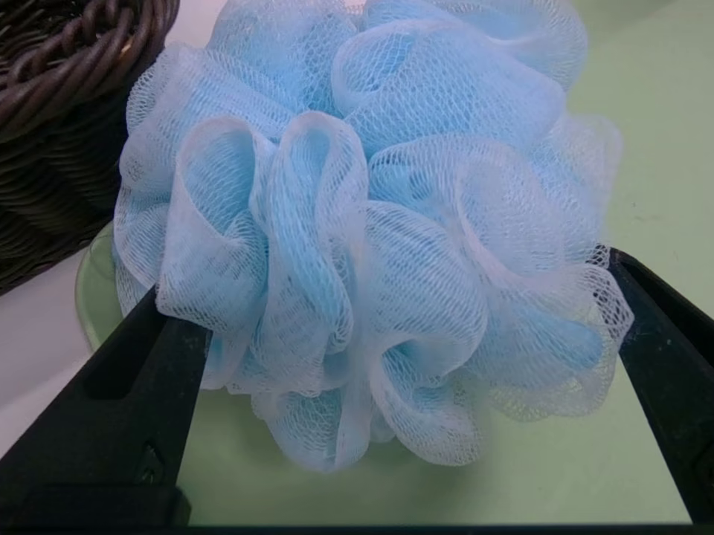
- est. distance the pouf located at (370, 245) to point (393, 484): 10.9 centimetres
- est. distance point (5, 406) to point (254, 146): 17.1 centimetres
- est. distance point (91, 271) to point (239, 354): 12.1 centimetres
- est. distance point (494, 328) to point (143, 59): 11.2 centimetres
